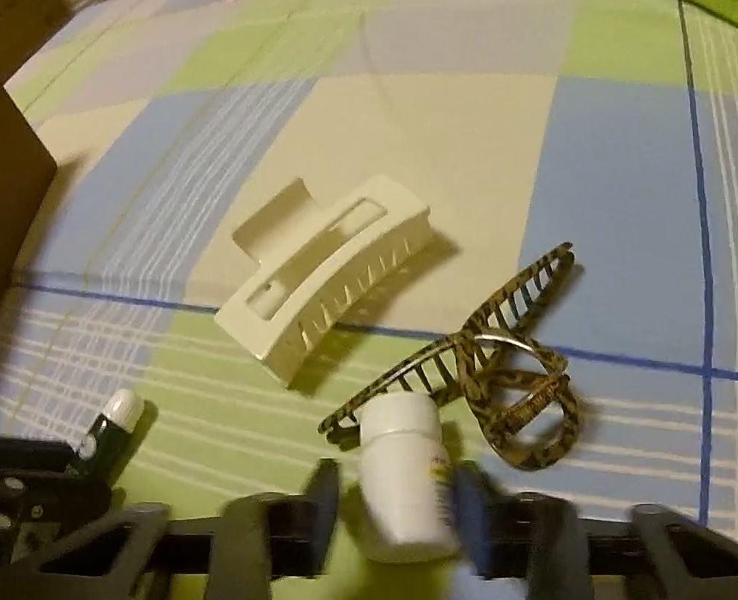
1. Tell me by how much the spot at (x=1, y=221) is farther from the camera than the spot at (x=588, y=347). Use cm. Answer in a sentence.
Along the viewing axis, the spot at (x=1, y=221) lies beyond the spot at (x=588, y=347) by 11.5 cm.
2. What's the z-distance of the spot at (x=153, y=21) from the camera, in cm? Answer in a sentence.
The spot at (x=153, y=21) lies at roughly 50.2 cm from the camera.
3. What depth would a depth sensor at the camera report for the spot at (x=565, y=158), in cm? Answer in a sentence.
The spot at (x=565, y=158) appears at a camera distance of 23.8 cm.
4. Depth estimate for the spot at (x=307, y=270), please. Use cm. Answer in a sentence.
The spot at (x=307, y=270) sits 20.7 cm from the camera.
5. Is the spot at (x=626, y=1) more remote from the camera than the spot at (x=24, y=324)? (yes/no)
Yes.
